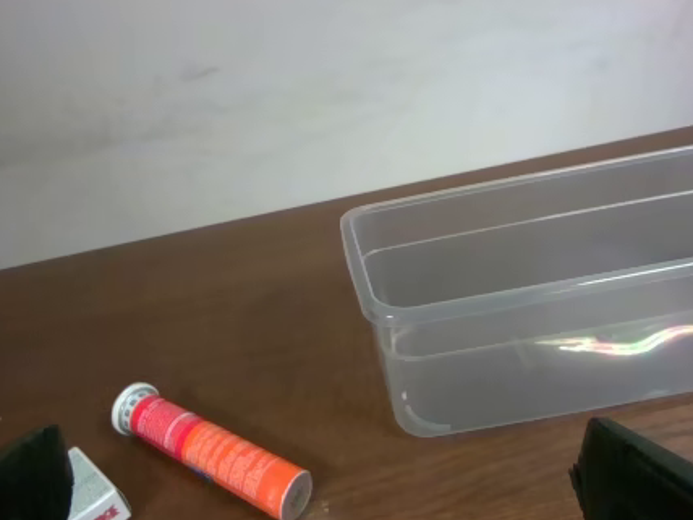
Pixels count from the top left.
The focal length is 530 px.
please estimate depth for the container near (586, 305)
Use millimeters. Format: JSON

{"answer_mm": 260}

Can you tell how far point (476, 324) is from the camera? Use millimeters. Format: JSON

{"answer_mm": 258}

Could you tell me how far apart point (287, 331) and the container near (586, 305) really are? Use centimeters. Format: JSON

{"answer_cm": 22.9}

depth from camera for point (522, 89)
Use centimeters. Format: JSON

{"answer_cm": 61.3}

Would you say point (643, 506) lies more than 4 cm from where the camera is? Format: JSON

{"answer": true}

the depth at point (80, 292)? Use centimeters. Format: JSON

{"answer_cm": 52.0}

